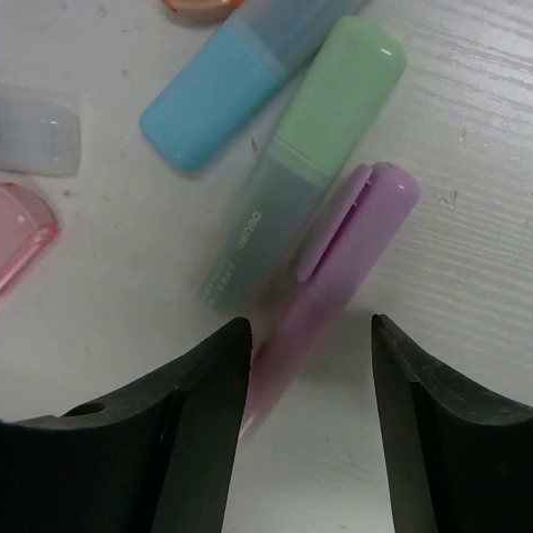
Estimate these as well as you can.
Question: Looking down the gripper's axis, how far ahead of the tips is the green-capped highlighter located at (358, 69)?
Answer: about 0.041m

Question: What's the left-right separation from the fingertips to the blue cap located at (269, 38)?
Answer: left 0.011m

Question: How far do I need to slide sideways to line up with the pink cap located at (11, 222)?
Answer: left 0.105m

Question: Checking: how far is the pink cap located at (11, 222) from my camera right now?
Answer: about 0.152m

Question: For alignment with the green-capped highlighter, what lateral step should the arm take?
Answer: right 0.014m

